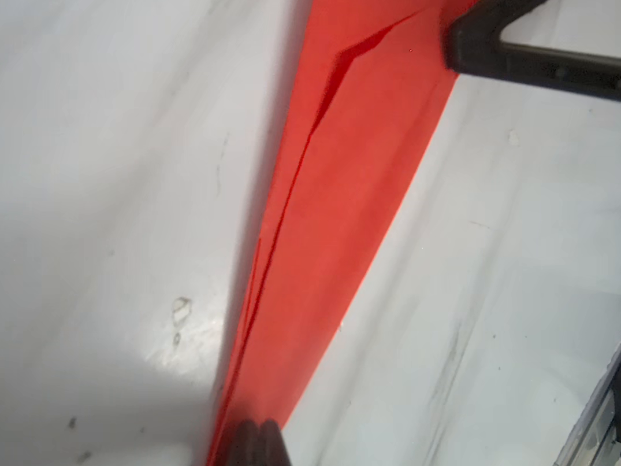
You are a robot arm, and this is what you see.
Q1. Find the distance between the surface at column 359, row 90 and the camera.
A1. around 0.111 m

Q2. Depth-wise, the surface at column 1, row 52 or the surface at column 578, row 326: which comes first?
A2. the surface at column 1, row 52

Q3. What's the distance to the surface at column 404, row 204 from the camera position?
A3. around 0.133 m

Q4. Compute the depth of the surface at column 417, row 390 in camera coordinates.
A4. around 0.146 m

Q5. Is the gap between the camera and the surface at column 165, row 198 smaller than 0.061 m?
A5. no

Q6. Let me know the depth of the surface at column 212, row 50.
A6. around 0.083 m

